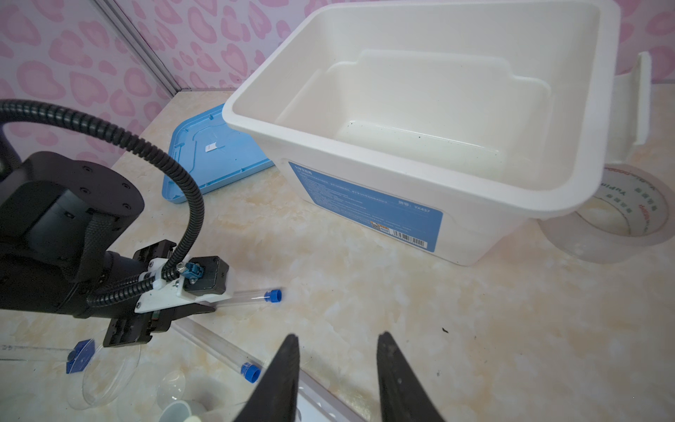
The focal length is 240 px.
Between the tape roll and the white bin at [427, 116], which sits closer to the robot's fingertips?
the tape roll
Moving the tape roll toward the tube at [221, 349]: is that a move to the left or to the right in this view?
left
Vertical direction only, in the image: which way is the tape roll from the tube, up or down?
up
